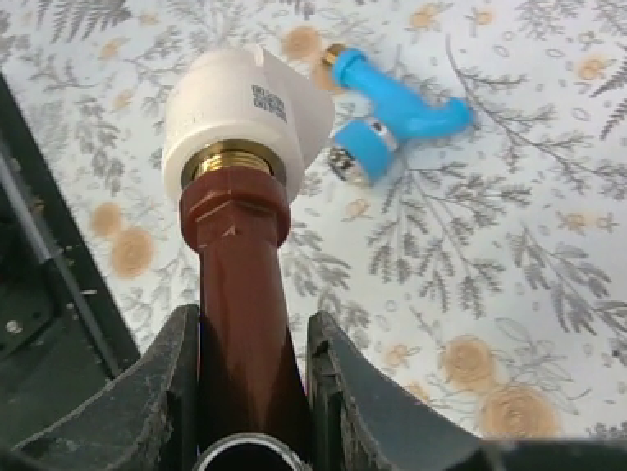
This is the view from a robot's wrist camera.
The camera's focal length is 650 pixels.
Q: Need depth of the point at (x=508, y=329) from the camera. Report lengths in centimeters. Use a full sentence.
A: The point at (x=508, y=329) sits 36.9 centimeters from the camera.
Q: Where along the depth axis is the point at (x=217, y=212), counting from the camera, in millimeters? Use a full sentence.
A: The range from the camera to the point at (x=217, y=212) is 148 millimeters.
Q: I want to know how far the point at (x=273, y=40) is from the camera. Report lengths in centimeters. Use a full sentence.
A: The point at (x=273, y=40) has a depth from the camera of 49.1 centimeters.
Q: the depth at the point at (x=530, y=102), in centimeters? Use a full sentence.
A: The camera is separated from the point at (x=530, y=102) by 40.5 centimeters.
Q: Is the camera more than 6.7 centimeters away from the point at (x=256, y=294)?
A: yes
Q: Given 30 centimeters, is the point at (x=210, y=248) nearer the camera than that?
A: yes
